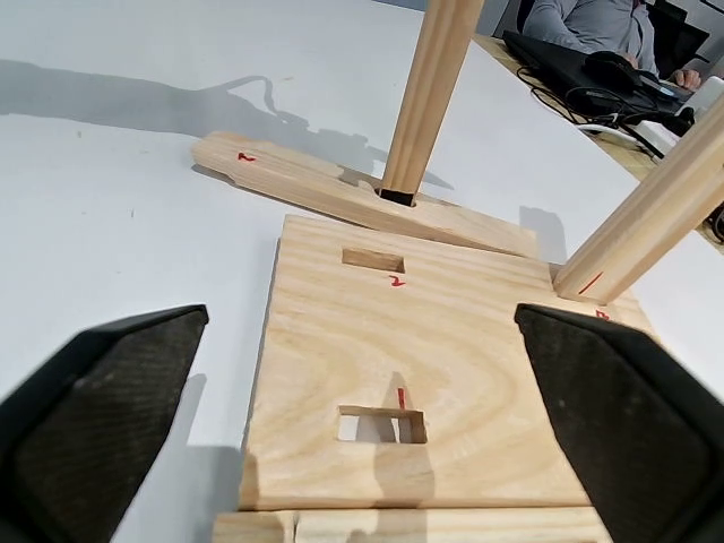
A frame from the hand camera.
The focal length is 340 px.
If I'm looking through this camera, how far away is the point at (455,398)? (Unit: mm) 149
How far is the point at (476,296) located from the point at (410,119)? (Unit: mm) 112
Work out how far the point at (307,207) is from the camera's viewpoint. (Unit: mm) 229
